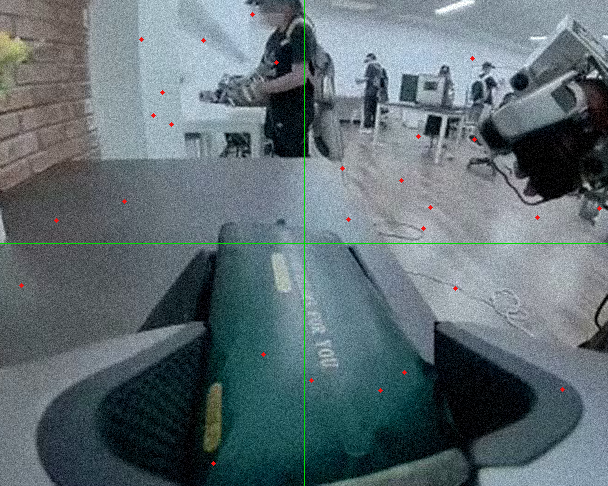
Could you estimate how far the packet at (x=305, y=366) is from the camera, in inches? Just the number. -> 3.5
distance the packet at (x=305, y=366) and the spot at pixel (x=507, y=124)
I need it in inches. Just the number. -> 7.5
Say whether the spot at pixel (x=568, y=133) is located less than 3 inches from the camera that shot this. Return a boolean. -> false
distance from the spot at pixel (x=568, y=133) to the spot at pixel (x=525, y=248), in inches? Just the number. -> 89.4
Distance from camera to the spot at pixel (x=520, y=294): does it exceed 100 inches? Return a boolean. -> false
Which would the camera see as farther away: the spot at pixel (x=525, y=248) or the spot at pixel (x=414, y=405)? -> spot at pixel (x=525, y=248)
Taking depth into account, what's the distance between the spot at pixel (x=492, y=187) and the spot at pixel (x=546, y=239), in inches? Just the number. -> 47.8
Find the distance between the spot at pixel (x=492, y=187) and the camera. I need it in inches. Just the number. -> 115.0
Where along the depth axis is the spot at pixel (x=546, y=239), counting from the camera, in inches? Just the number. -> 75.8
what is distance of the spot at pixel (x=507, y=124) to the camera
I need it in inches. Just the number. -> 5.9
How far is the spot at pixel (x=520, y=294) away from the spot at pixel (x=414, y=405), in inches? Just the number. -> 72.1
